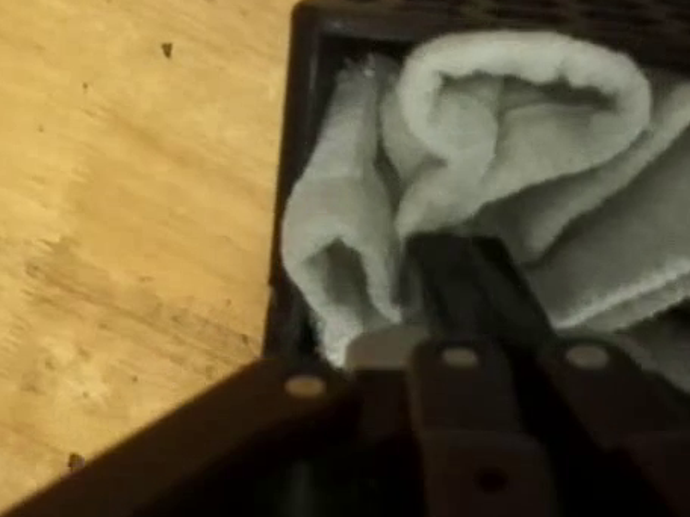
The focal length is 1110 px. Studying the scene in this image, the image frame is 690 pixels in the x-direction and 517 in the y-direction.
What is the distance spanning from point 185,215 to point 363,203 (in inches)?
6.54

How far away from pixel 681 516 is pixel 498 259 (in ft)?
0.217

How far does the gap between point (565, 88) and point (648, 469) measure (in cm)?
8.9

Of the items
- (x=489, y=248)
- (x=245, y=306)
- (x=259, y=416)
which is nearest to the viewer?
(x=259, y=416)

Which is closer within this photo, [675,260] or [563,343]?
[563,343]

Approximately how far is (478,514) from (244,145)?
0.235 m

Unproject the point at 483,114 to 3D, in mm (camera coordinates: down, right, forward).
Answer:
(-24, 22, 180)

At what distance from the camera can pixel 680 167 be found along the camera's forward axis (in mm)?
183

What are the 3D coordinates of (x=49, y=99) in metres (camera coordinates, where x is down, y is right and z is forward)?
(-0.048, -0.089, 0.324)

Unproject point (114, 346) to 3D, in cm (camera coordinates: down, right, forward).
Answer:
(2.8, -7.4, 35.3)

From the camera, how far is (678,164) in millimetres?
183

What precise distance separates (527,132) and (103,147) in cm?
18.0

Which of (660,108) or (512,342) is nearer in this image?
(512,342)

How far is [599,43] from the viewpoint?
0.174m

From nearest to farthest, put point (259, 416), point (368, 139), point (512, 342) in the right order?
point (259, 416) < point (512, 342) < point (368, 139)

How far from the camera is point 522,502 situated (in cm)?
9.8

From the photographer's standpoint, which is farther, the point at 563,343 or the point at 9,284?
the point at 9,284

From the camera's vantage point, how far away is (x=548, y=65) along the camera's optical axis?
0.171 meters

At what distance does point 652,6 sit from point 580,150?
0.166 feet

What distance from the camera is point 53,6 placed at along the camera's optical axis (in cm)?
31.3

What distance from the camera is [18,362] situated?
36.0cm

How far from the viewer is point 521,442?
107 millimetres

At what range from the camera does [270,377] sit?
0.121 meters
